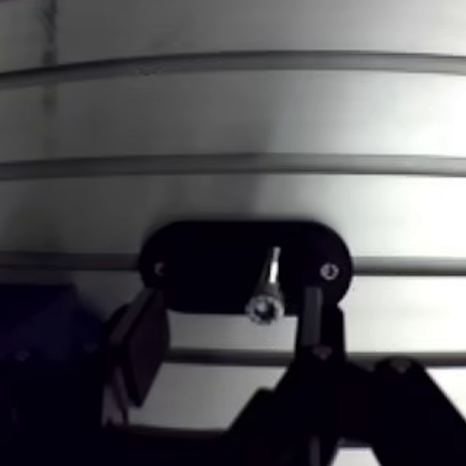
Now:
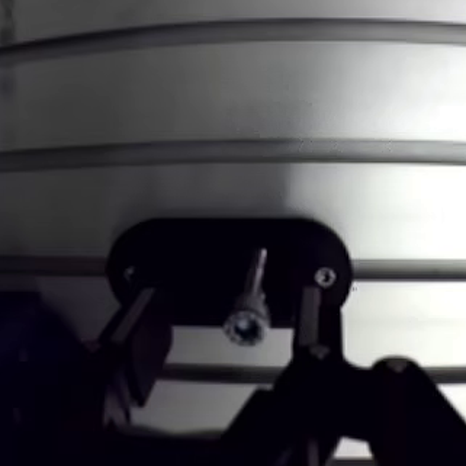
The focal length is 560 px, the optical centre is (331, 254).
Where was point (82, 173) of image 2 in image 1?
[117, 180]
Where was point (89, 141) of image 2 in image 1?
[125, 152]
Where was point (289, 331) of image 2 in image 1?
[295, 320]
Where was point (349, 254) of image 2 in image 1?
[349, 252]
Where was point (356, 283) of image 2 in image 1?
[355, 278]
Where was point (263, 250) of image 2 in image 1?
[276, 248]
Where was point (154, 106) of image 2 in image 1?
[183, 124]
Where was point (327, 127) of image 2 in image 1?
[330, 143]
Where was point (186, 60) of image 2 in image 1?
[211, 84]
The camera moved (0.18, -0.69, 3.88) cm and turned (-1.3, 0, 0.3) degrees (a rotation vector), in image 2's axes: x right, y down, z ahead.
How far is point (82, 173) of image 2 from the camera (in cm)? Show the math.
Same point in image 1: (117, 180)
Lens distortion: too large to triangulate
Depth ≈ 22.5 cm
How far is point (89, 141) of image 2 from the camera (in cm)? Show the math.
Same point in image 1: (125, 152)
Lens distortion: too large to triangulate
Depth ≈ 22.1 cm
